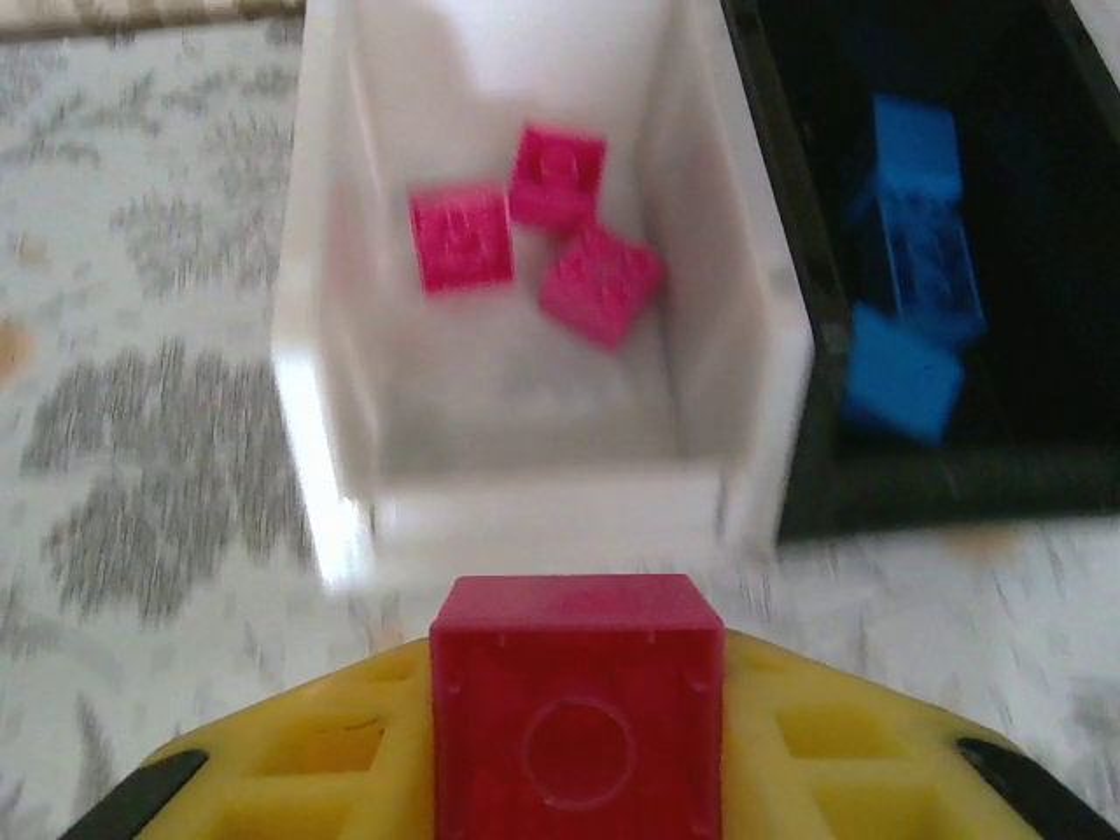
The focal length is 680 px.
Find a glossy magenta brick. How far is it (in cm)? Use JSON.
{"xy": [578, 686], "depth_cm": 6.9}
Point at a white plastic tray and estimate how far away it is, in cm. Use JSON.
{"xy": [464, 436], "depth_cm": 22.3}
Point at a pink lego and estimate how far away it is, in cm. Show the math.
Position in the image: (557, 170)
Opposite edges: (547, 228), (566, 133)
Size in the image = sqrt((566 - 547)**2 + (228 - 133)**2) = 97 px
True size ~ 3.6 cm
Distance = focal length * true size / size in the image = 680 * 3.6 / 97 = 25.2 cm
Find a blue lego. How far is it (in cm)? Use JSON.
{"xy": [903, 380], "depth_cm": 20.8}
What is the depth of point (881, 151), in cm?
24.7
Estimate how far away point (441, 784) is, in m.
0.068
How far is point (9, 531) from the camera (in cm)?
19.8
